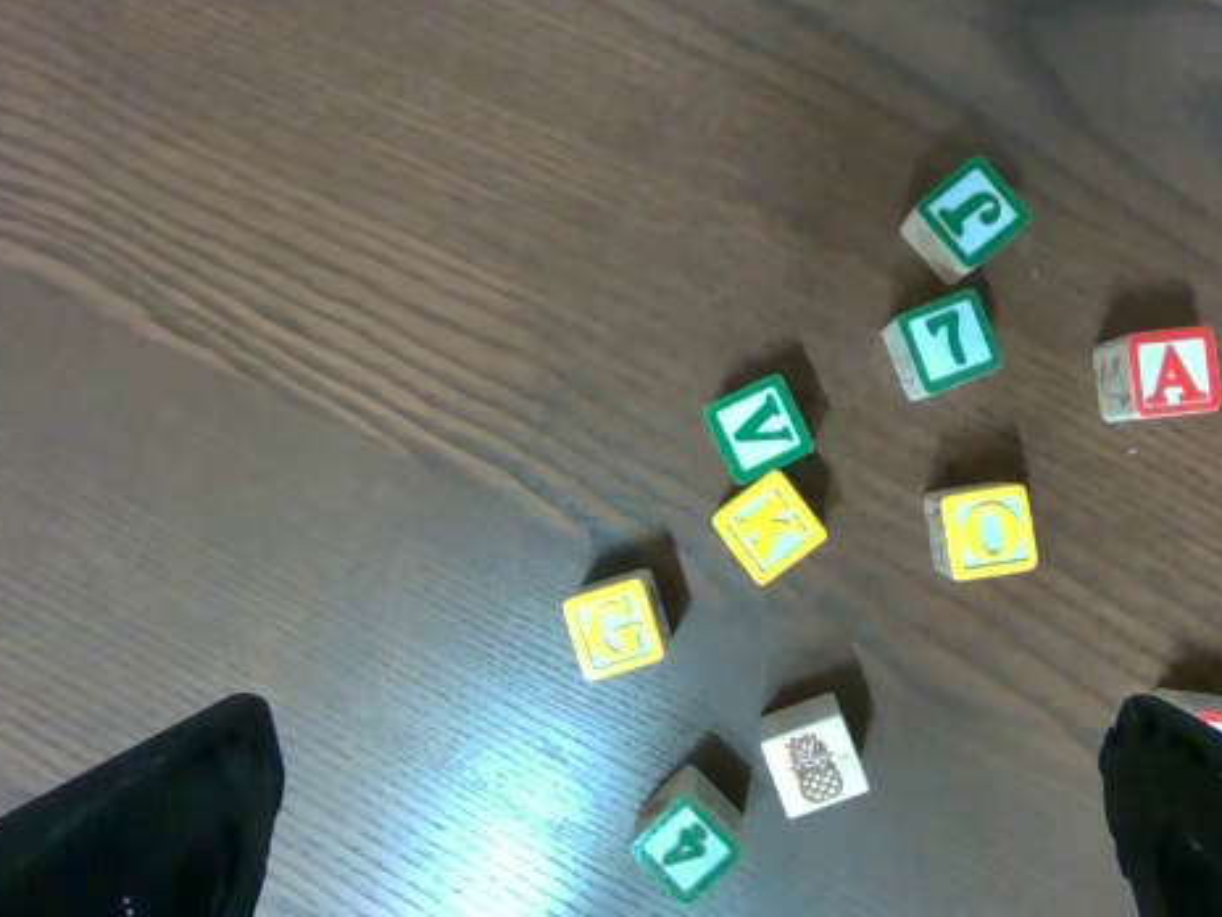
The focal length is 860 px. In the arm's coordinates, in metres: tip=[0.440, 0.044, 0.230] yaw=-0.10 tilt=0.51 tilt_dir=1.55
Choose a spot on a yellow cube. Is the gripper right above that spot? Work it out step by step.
Yellow cube: pixel (772, 533)
Where the gripper would land: (704, 562)
Error right in the image ≈ 0.024 m
Error up in the image ≈ 0.013 m
Image right, in the arm's axes = (cos(yaw), sin(yaw)) = (cos(-0.10), sin(-0.10)) = (0.995, -0.100)
Image up, in the arm's axes = (-sin(yaw), cos(yaw)) = (0.100, 0.995)
Move = error right × image right + error up × image up = 0.024 × (0.995, -0.100) + 0.013 × (0.100, 0.995) = (0.025, 0.011) m
Goal = tip + move = (0.440, 0.044) + (0.025, 0.011) = (0.465, 0.055) m
Length of the move = √(0.025² + 0.011²) = 0.027 m
Lined up (within 0.02 m)? 0.027 ≥ 0.02, so no
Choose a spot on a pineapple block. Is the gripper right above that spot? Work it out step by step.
Pineapple block: pixel (809, 747)
Where the gripper would land: (704, 562)
Error right in the image ≈ 0.037 m
Error up in the image ≈ -0.061 m
Image right, in the arm's axes = (cos(yaw), sin(yaw)) = (cos(-0.10), sin(-0.10)) = (0.995, -0.100)
Image up, in the arm's axes = (-sin(yaw), cos(yaw)) = (0.100, 0.995)
Move = error right × image right + error up × image up = 0.037 × (0.995, -0.100) + (-0.061) × (0.100, 0.995) = (0.031, -0.064) m
Goal = tip + move = (0.440, 0.044) + (0.031, -0.064) = (0.471, -0.020) m
Length of the move = √(0.031² + (-0.064)²) = 0.071 m
Lined up (within 0.02 m)? 0.071 ≥ 0.02, so no
